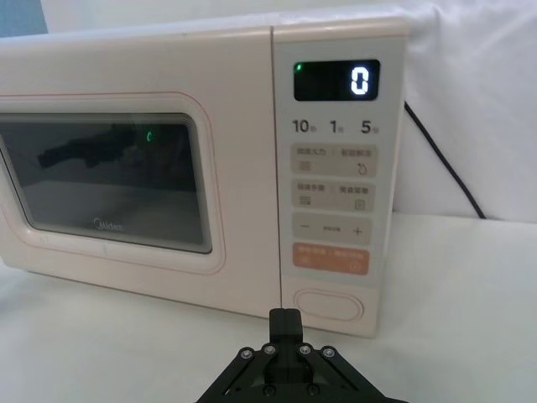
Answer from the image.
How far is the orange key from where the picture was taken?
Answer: 260 millimetres
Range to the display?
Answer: 206 millimetres
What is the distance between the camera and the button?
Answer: 278 millimetres
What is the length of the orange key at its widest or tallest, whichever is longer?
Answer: 59 millimetres
